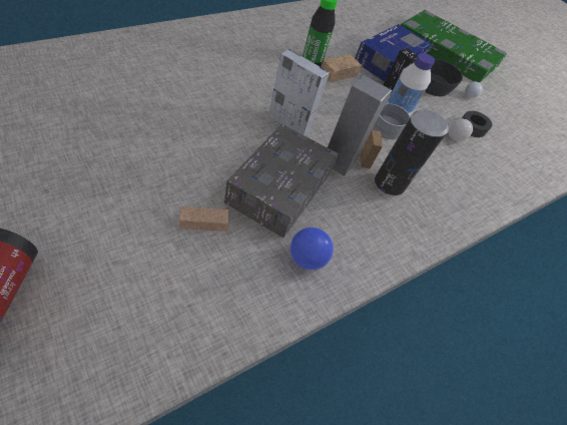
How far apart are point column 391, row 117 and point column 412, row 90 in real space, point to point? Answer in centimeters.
5.9
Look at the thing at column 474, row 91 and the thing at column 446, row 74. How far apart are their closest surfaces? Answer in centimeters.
2.0
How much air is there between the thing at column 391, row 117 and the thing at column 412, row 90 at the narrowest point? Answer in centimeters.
0.9
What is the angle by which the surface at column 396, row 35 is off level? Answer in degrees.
0
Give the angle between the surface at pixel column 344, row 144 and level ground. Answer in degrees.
90
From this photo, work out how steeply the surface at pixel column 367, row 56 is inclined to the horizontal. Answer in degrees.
90
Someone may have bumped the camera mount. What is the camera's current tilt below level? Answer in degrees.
52
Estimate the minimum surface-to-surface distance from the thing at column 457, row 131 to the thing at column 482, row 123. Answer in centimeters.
1.4
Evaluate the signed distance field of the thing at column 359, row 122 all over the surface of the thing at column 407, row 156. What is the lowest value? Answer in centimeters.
4.0
